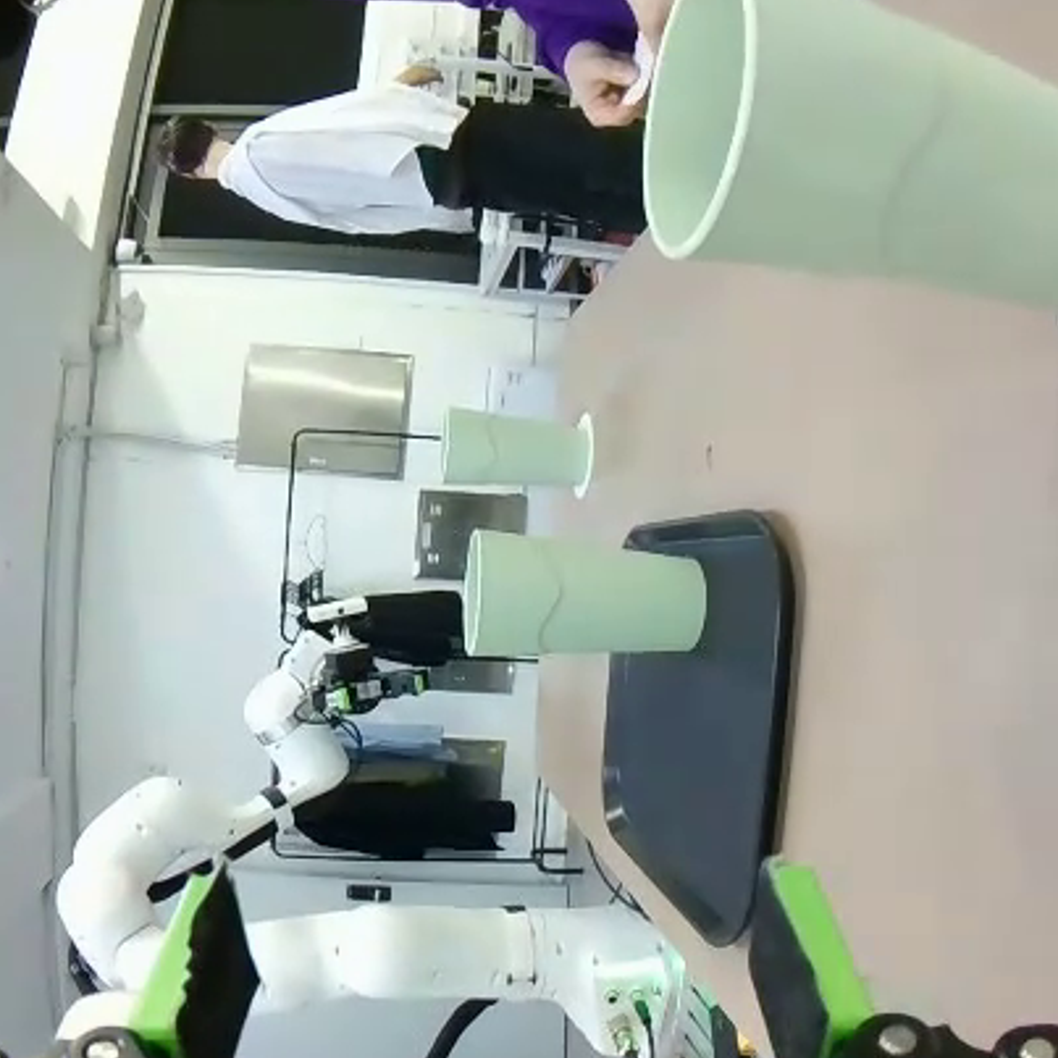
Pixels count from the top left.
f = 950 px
1. Exceeds 0.03 metres in width: the cup at (x=542, y=597)? True or false?
true
2. Longest visible extent of the cup at (x=542, y=597)? (Unit: m) Round it. Just the number.
0.16
3. The cup at (x=542, y=597) — depth? (Unit: m) Round it. Just the number.
0.61
